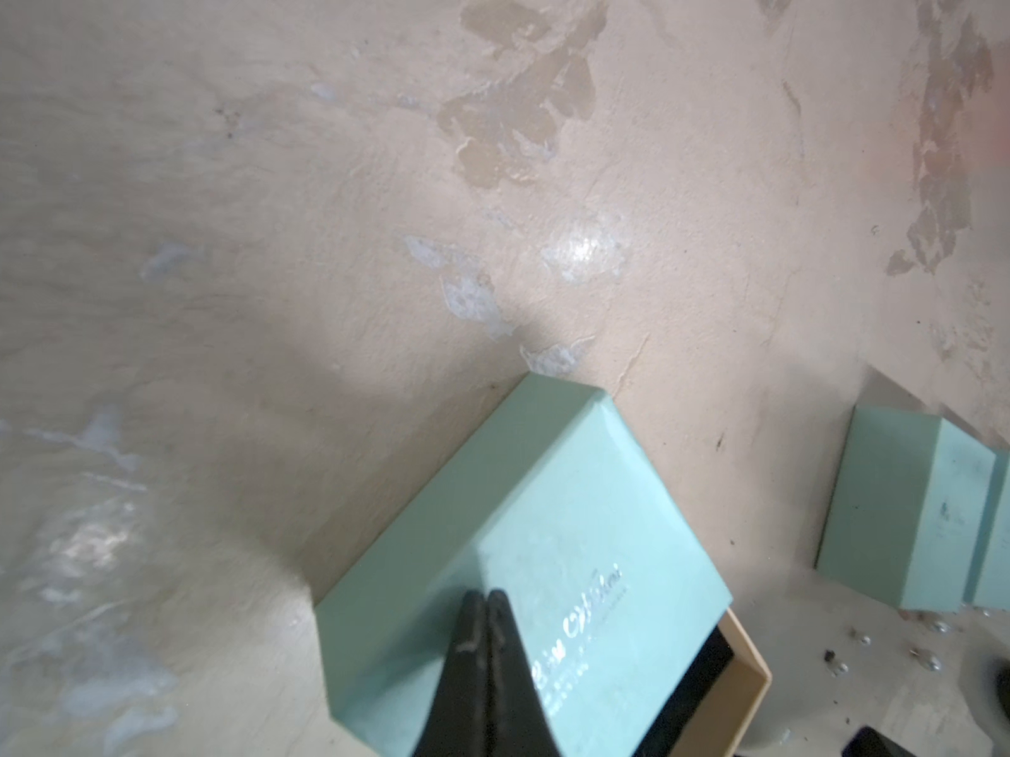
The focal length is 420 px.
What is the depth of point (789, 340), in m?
0.201
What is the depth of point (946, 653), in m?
0.344
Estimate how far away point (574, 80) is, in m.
0.134
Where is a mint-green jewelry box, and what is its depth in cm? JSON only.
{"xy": [546, 516], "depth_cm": 9.7}
